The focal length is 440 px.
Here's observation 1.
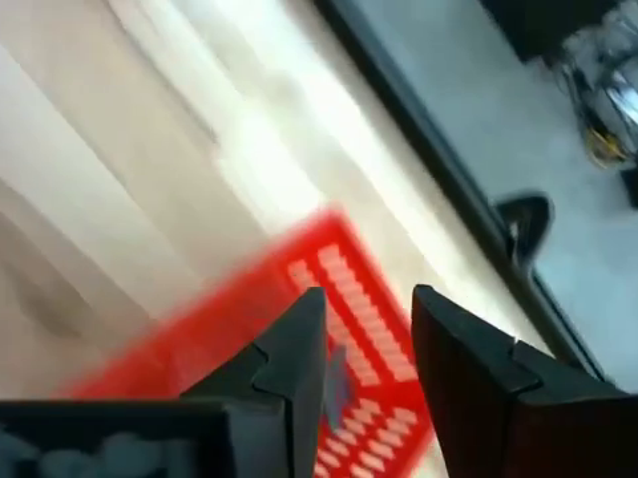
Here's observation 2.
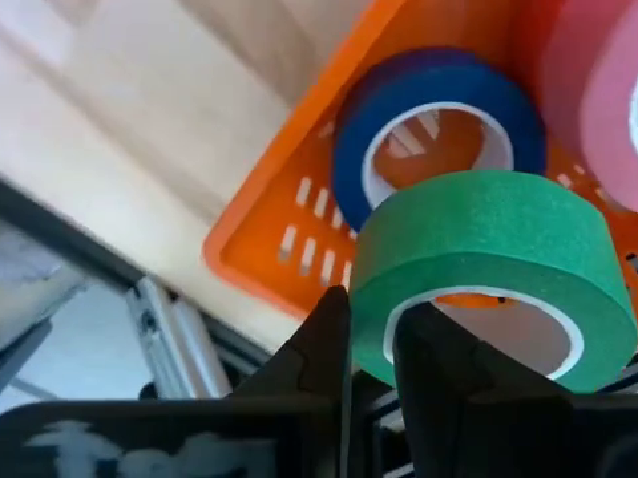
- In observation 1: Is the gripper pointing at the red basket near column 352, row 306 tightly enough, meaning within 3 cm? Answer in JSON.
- {"value": false}
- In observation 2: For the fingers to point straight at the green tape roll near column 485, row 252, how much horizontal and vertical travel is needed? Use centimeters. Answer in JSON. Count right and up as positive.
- {"right_cm": 1.6, "up_cm": 2.6}
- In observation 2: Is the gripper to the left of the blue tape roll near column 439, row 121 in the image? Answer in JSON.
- {"value": true}
